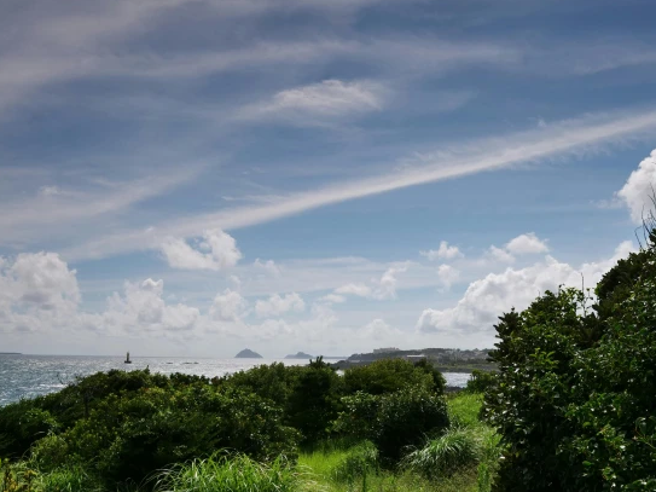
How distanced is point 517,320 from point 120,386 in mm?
13057

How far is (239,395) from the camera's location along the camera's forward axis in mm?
12297

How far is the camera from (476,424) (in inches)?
603

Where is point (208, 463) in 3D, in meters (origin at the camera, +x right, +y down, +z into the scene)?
(-1.46, 2.66, 7.79)

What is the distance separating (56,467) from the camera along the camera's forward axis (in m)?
9.80

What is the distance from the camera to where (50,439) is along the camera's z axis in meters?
11.5

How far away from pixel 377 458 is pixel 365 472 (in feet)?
11.7

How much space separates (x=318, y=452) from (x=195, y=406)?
5312 millimetres

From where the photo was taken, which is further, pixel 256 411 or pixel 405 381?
pixel 405 381

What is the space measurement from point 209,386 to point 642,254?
30.6 feet

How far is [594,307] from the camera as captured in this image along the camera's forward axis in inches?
265

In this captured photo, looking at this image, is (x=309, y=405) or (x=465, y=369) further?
(x=465, y=369)

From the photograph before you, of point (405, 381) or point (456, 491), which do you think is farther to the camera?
point (405, 381)

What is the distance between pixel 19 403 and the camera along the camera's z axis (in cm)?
1615

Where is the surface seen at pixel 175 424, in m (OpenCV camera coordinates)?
(-2.29, 2.69, 9.59)

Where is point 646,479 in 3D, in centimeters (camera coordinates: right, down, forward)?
(193, 141, 384)

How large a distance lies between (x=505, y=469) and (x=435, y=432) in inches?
353

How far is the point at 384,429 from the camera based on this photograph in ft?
48.0

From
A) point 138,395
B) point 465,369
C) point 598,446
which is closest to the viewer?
point 598,446

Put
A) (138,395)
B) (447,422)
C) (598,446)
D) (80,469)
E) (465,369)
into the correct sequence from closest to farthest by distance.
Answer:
1. (598,446)
2. (80,469)
3. (138,395)
4. (447,422)
5. (465,369)

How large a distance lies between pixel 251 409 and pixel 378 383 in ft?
31.4

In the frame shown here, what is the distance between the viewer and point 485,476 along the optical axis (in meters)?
10.1

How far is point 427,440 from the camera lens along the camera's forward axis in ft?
45.5
